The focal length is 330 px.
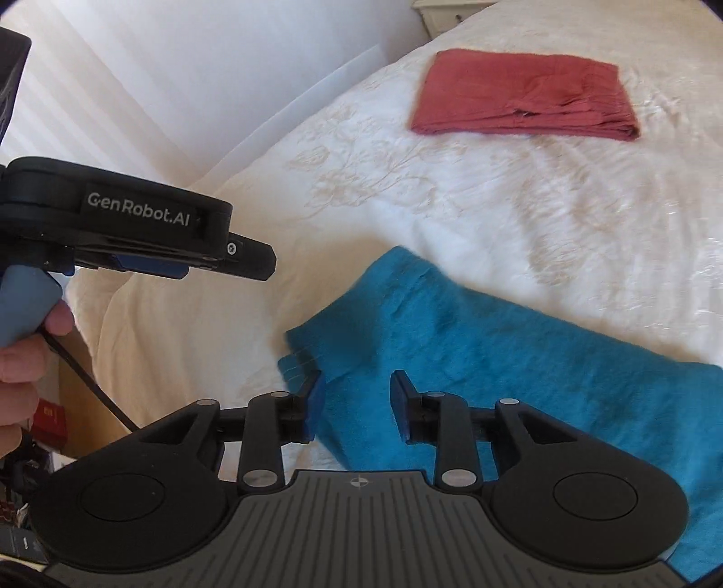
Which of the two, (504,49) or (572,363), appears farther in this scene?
(504,49)

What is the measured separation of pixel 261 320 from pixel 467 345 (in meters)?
0.196

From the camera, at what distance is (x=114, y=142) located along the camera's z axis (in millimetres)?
755

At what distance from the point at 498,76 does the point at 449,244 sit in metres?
0.324

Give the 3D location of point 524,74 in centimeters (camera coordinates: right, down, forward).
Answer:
(24.8, -34.1, 37.1)

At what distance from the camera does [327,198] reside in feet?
1.255

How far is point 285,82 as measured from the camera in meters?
1.064

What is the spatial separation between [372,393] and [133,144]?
3.557ft

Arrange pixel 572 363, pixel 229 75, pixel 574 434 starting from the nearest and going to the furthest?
1. pixel 574 434
2. pixel 572 363
3. pixel 229 75

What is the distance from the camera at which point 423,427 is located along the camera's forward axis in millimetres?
95

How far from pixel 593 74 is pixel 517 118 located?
0.183 metres

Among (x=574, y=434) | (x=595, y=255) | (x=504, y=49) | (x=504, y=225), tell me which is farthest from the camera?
(x=504, y=49)

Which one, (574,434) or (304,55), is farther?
(304,55)

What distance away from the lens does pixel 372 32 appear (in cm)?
115.1

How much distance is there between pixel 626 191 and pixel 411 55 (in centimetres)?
49.5

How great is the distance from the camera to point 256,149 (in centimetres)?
114.9

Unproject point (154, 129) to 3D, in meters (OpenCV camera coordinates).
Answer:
(-0.653, -0.561, 0.832)

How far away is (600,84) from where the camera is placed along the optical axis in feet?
1.002

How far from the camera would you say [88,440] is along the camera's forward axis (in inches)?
51.06

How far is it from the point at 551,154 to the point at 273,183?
1.155ft

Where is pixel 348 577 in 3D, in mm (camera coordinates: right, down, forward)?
(-1, 38, 36)

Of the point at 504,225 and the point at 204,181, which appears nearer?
the point at 504,225

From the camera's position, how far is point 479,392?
21.7 cm
